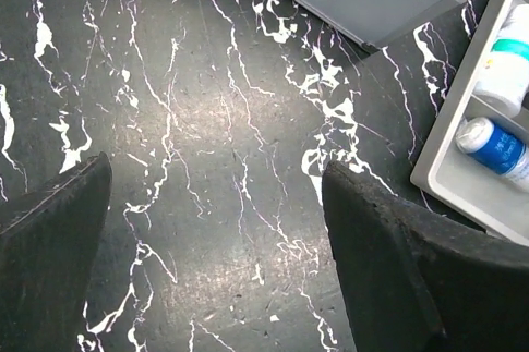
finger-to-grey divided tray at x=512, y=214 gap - 34.8 cm
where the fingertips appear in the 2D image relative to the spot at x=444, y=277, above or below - Above
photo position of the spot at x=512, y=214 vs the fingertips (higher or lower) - Lower
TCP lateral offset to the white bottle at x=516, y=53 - Right: 24.3 cm
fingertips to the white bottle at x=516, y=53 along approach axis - 18.1 cm
